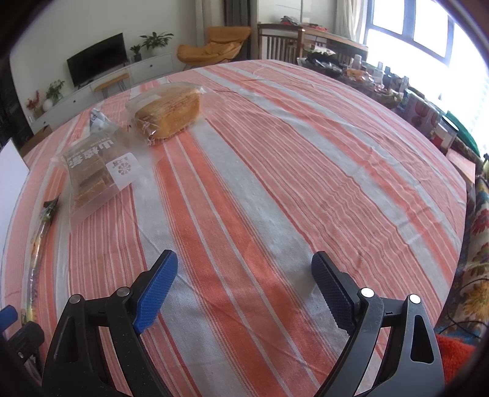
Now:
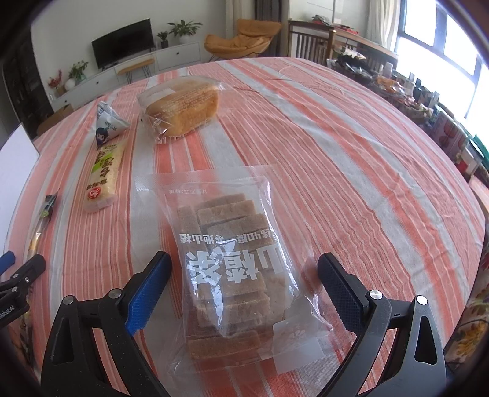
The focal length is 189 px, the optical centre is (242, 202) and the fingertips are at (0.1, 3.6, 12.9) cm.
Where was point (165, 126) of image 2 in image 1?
[154, 128]
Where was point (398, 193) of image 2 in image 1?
[372, 162]
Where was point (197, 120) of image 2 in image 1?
[182, 122]
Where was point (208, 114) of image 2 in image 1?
[192, 116]
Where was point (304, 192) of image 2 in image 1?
[288, 167]
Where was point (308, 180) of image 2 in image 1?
[290, 158]
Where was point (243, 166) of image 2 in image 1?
[233, 152]
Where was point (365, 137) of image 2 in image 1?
[337, 121]
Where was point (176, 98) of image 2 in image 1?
[162, 102]
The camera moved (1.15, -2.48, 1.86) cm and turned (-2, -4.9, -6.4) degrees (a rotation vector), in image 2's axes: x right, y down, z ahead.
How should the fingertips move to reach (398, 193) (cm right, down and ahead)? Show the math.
Same point in image 1: (372, 162)
Lens distortion: too large to triangulate
Depth ≈ 14.5 cm
Right of the camera ≈ 16.1 cm
Down from the camera ≈ -0.9 cm
From the fingertips = (right, down, depth) − fingertips = (16.1, -0.9, 14.5) − (0.1, 3.6, 12.9) = (16.0, -4.5, 1.6) cm
Between the fingers? no
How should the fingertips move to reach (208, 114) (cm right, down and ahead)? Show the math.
Same point in image 1: (192, 116)
Lens distortion: too large to triangulate
Depth ≈ 19.8 cm
Right of the camera ≈ -3.8 cm
Down from the camera ≈ -10.2 cm
From the fingertips = (right, down, depth) − fingertips = (-3.8, -10.2, 19.8) − (0.1, 3.6, 12.9) = (-3.9, -13.8, 6.9) cm
Between the fingers? no
